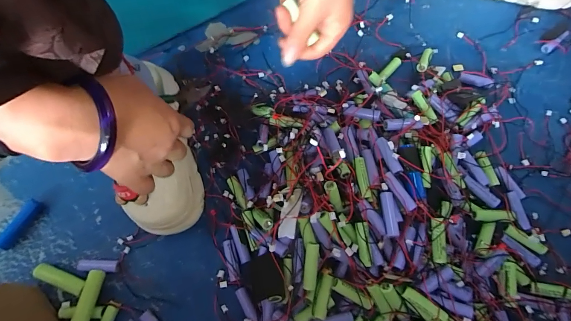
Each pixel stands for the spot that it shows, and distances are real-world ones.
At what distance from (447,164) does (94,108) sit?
1.244ft

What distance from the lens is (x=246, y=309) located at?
0.37 metres

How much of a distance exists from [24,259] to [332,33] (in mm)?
466

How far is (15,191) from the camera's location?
432mm

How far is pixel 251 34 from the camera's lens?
0.52 metres

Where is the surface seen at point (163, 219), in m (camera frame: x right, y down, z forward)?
(-0.142, 0.068, 0.370)

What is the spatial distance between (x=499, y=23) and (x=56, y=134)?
0.63 meters

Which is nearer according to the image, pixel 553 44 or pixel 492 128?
pixel 492 128

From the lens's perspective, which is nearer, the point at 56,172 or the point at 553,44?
the point at 56,172

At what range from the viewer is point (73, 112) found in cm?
21.2

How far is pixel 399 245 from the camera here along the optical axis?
362 mm

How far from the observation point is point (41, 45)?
155 mm

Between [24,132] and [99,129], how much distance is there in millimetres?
42

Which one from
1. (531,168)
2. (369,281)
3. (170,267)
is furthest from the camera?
(531,168)

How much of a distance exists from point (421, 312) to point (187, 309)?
10.68 inches

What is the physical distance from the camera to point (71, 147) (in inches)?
8.69

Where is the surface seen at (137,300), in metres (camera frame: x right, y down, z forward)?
(-0.180, 0.170, 0.386)

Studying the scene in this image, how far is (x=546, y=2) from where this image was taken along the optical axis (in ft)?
1.72

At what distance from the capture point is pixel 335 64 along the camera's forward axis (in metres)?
0.49

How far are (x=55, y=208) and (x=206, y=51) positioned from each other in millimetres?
312

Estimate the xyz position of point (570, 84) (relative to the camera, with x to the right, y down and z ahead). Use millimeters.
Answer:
(443, -118, 493)

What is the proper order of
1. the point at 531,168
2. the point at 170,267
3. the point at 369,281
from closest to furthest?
the point at 369,281, the point at 170,267, the point at 531,168

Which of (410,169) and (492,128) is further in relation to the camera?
(492,128)
